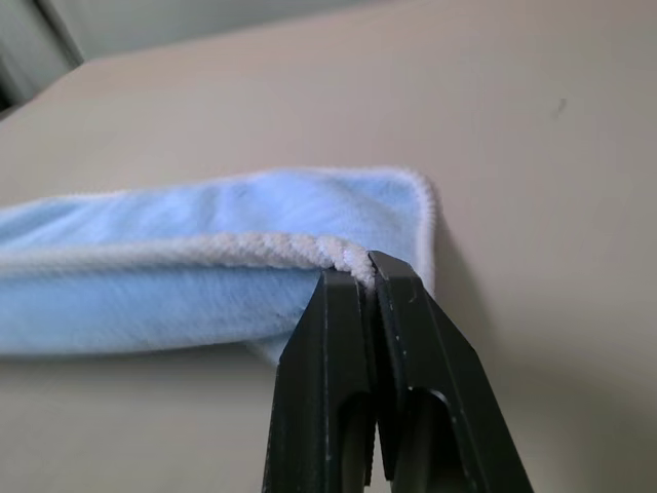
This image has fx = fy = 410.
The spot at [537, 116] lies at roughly 24.8 centimetres from the camera.
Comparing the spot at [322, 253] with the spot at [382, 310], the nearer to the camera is the spot at [382, 310].
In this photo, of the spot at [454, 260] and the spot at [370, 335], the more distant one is the spot at [454, 260].
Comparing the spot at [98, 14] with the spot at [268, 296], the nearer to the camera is the spot at [268, 296].
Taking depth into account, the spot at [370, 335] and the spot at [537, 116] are 23.5 centimetres apart.
